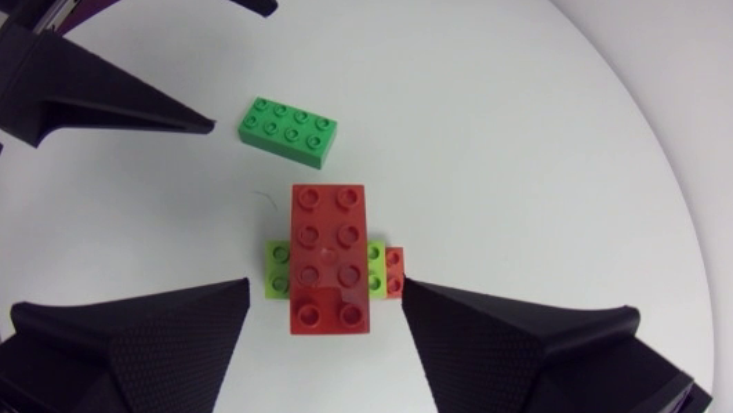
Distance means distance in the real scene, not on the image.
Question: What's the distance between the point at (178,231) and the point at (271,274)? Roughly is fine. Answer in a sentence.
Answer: Taking depth into account, the point at (178,231) and the point at (271,274) are 9 centimeters apart.

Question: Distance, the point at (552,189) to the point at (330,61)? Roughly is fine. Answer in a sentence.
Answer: Taking depth into account, the point at (552,189) and the point at (330,61) are 23 centimeters apart.

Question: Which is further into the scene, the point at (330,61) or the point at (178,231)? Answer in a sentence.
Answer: As for the point at (330,61) and the point at (178,231), the farther away is the point at (330,61).

